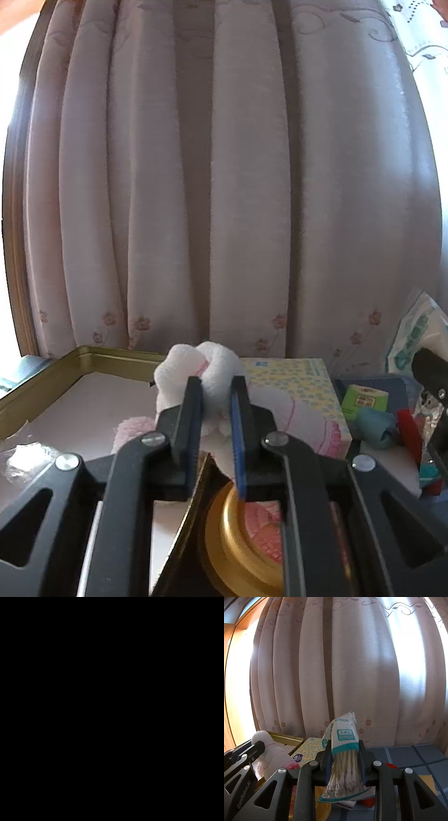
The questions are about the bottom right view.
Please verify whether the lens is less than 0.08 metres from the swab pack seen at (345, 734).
nope
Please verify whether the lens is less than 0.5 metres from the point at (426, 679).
yep
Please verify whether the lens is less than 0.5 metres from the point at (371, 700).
yep
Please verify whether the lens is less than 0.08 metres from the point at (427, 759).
nope
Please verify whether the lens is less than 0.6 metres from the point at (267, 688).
yep
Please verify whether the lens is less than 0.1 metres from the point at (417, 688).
nope
